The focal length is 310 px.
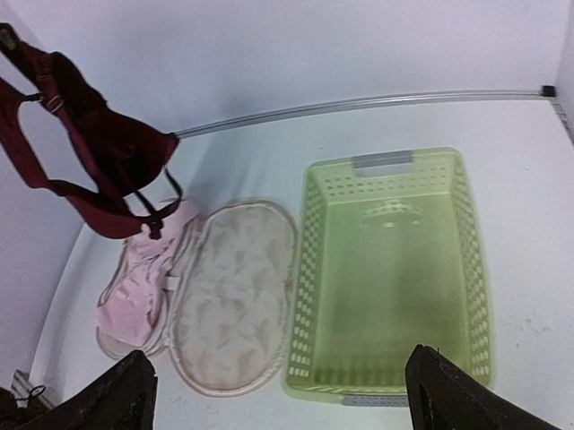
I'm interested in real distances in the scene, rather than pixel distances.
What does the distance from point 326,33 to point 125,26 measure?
429 mm

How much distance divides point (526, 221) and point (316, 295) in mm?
314

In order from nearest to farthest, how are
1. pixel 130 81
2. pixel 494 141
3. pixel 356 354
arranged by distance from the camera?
1. pixel 356 354
2. pixel 494 141
3. pixel 130 81

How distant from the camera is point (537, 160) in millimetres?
365

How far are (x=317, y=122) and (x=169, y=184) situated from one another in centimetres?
34.5

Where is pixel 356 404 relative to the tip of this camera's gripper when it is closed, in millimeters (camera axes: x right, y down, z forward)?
(69, 122, 147)

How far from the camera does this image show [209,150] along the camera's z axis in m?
0.67

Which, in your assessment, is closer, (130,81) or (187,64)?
(187,64)

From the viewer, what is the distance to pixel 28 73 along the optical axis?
205mm

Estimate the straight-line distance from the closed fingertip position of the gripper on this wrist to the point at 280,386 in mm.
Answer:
304

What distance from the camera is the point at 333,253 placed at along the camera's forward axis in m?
0.42

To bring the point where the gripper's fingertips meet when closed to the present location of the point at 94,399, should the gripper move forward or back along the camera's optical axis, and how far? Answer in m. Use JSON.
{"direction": "back", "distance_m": 0.033}

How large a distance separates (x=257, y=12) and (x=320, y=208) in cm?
37.6

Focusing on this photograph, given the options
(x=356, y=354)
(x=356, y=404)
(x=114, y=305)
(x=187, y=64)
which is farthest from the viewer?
(x=187, y=64)

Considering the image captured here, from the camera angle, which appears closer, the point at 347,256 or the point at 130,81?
the point at 347,256

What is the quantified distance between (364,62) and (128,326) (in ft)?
2.10

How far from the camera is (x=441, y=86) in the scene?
52.6 cm

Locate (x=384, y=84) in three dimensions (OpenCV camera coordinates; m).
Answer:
(0.209, -0.266, 0.562)

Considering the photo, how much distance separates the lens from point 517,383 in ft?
0.79

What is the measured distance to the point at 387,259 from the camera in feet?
1.28

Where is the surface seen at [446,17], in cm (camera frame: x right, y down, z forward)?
(28.5, -34.3, 40.2)

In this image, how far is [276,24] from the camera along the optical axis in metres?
0.50

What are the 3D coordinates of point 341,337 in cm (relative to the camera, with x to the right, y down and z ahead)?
(7.5, 15.1, 35.6)

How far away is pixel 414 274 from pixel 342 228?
0.12 metres

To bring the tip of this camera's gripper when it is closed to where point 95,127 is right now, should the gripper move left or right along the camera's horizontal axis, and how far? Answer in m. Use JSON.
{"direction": "left", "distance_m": 0.190}

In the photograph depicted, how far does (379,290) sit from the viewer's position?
0.37 m
